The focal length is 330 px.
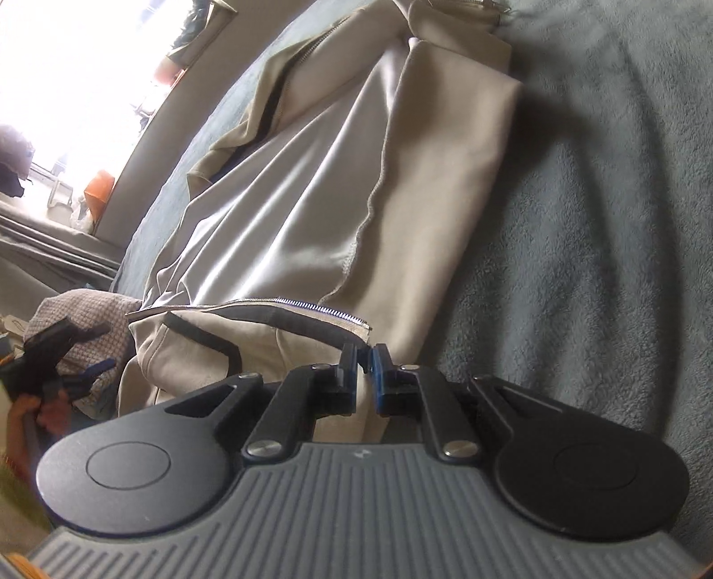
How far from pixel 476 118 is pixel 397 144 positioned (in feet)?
0.216

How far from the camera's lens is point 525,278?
179 millimetres

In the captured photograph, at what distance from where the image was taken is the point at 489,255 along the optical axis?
0.197 meters

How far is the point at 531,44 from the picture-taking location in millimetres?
219

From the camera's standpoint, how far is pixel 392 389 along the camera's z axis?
9.3 centimetres

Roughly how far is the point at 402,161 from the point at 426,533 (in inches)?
9.66

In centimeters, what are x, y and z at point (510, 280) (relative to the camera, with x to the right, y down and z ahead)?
(8.8, 0.1, 18.4)

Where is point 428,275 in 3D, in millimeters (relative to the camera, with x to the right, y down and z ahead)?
(43, -2, 209)

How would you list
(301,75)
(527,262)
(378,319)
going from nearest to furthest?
(527,262) → (378,319) → (301,75)

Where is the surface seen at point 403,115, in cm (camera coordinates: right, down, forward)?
(3.5, -13.1, 24.6)

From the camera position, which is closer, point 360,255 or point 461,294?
point 461,294

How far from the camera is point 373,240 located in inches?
9.54

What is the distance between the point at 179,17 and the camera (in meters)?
1.427

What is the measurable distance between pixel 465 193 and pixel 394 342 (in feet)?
0.352

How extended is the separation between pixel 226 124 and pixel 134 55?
1830mm

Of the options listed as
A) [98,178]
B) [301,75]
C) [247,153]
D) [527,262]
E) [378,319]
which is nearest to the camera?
[527,262]

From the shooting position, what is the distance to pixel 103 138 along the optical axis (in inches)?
67.36

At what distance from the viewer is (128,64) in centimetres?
148.0

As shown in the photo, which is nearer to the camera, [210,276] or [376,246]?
[376,246]

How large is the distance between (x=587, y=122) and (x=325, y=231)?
222 millimetres

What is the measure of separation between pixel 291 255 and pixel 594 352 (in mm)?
236

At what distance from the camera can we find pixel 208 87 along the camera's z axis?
51.17 inches
